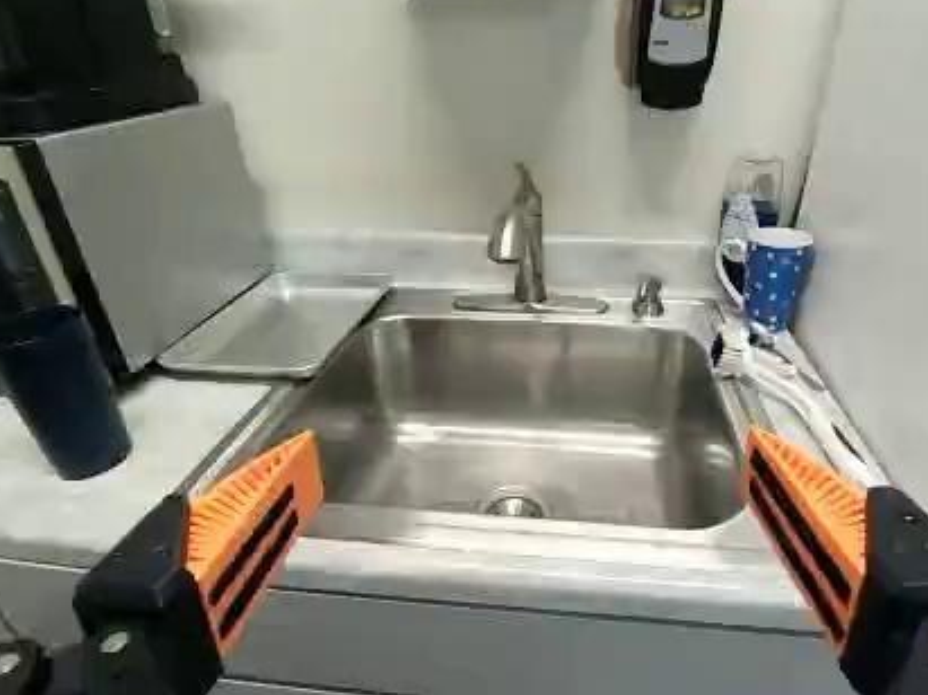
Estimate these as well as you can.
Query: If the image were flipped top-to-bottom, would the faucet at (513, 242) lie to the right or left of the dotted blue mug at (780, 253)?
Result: Left.
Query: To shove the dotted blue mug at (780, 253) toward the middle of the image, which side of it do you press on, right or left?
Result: Right.
